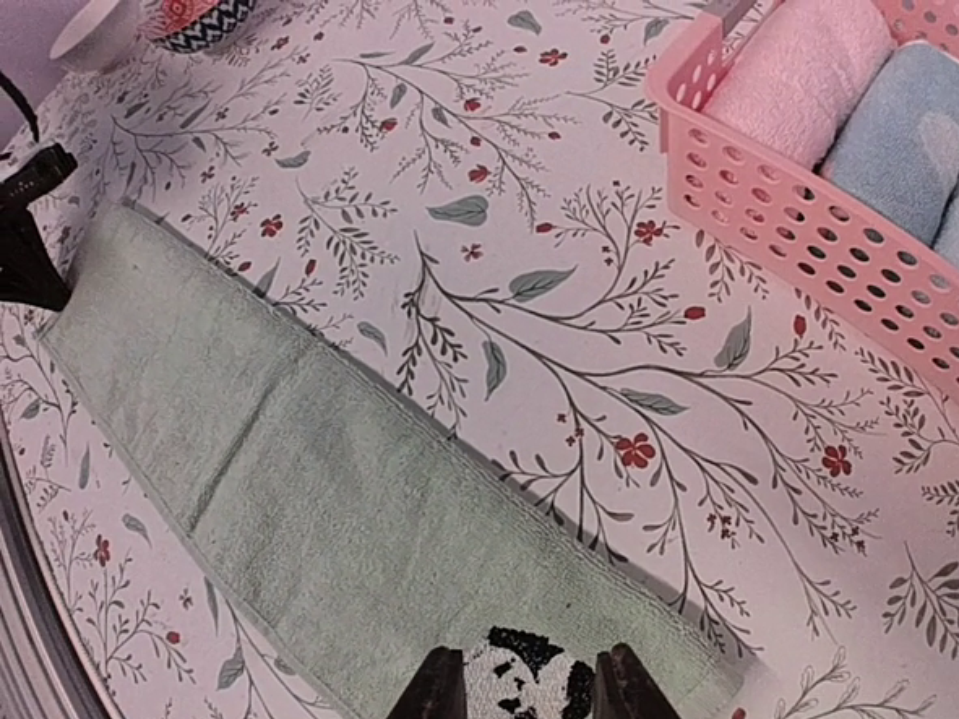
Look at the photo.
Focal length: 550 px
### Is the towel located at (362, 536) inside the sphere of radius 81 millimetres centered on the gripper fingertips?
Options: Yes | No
No

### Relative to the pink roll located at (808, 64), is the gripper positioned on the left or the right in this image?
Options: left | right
left

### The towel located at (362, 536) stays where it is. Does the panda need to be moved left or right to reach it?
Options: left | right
left

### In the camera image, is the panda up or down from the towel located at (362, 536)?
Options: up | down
down

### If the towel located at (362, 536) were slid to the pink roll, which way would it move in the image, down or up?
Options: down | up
up

